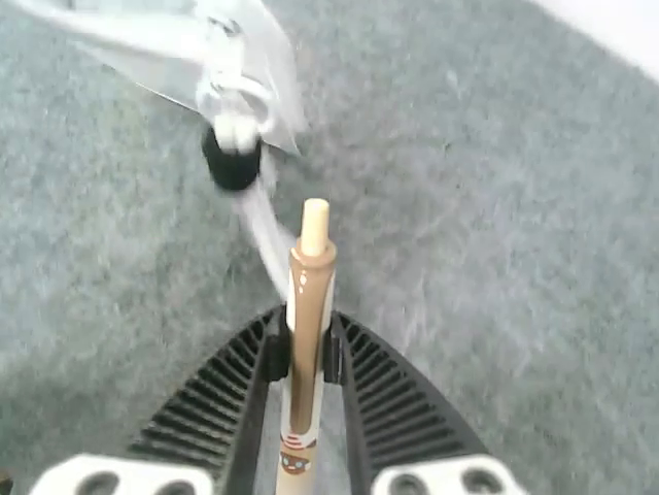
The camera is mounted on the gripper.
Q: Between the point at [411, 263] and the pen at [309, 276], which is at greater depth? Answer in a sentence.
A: The more distant is the point at [411, 263].
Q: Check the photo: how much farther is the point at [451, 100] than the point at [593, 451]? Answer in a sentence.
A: The point at [451, 100] sits 9.7 cm further back.
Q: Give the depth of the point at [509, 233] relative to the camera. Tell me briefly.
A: About 31.4 cm from the camera.
